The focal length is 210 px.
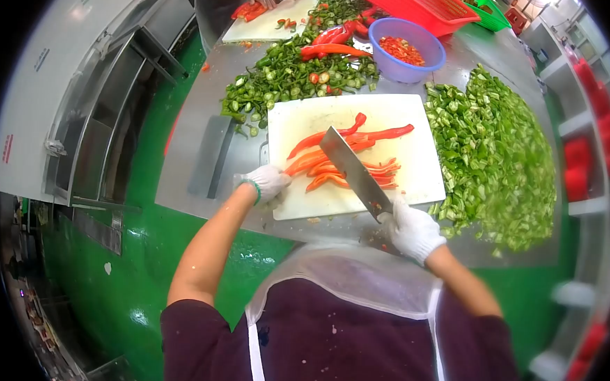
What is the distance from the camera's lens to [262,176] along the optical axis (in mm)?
379

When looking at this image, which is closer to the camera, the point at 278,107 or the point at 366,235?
the point at 366,235

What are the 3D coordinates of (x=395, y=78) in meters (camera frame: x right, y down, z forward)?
(0.271, -0.345, 0.543)

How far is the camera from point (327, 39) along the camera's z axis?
0.545m

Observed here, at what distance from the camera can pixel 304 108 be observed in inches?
21.03

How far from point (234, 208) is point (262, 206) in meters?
0.082

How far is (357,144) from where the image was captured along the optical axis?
0.489 metres

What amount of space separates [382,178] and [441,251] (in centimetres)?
23.4

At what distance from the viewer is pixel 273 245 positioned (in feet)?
4.500

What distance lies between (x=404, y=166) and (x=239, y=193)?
0.392 metres

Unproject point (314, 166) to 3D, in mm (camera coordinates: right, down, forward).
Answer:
(22, -55, 487)

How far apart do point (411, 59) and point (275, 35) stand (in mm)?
478

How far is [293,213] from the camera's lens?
19.49 inches

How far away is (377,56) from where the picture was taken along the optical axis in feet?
1.684

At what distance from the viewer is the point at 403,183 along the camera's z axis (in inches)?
19.05

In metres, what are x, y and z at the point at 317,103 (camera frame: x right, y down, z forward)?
(0.031, -0.230, 0.533)

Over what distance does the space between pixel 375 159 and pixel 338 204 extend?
0.144 metres

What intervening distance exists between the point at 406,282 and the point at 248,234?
1.340 m

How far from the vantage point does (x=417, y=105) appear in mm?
510

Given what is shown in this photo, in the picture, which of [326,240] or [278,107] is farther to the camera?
[278,107]
